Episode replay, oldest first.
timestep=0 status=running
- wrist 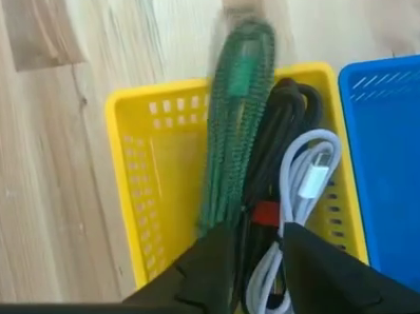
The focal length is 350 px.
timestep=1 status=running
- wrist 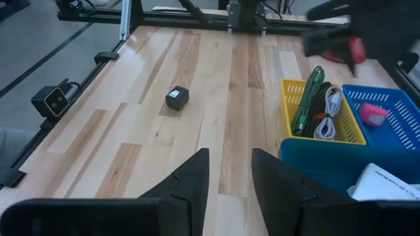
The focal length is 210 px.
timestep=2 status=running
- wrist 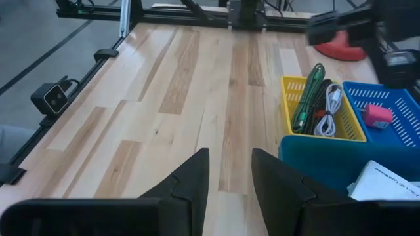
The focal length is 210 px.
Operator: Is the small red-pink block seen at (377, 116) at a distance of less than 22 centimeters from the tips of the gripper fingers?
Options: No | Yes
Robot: No
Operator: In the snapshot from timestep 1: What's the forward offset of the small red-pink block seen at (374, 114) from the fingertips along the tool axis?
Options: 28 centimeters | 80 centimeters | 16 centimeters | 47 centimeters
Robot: 28 centimeters
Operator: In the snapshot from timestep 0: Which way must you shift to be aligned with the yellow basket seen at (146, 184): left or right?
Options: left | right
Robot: left
